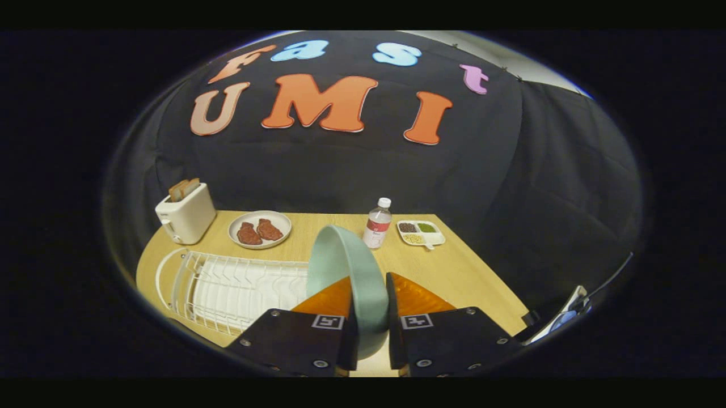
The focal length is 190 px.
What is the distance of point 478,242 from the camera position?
897 millimetres

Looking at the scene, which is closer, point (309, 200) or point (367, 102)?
point (367, 102)

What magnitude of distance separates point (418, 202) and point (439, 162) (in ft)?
0.69

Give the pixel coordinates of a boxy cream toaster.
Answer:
[186,215]

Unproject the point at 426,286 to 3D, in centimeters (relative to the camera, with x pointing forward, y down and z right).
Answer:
(42.5, 22.2, 15.1)

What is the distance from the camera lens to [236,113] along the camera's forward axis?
0.41 m

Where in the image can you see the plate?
[349, 272]

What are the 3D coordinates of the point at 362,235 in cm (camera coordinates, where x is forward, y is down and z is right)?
(57.4, 8.6, -1.6)

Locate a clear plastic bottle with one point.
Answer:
[378, 223]

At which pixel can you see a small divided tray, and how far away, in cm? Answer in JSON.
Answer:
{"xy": [420, 232], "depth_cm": 62.1}

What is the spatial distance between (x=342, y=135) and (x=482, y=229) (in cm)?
87.8

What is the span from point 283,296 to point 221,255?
22.4 centimetres

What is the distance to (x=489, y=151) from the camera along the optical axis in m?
0.65

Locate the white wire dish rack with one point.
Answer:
(226,289)

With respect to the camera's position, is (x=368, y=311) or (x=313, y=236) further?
(x=313, y=236)

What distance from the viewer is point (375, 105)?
0.50m

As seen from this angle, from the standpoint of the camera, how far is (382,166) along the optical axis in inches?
25.06

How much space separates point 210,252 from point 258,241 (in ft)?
0.52

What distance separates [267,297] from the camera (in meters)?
0.31

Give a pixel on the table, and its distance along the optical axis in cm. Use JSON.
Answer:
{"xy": [454, 272], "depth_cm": 48.1}

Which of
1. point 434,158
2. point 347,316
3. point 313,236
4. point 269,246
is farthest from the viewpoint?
point 434,158

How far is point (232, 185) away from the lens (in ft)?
1.84

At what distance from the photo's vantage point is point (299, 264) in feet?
1.30
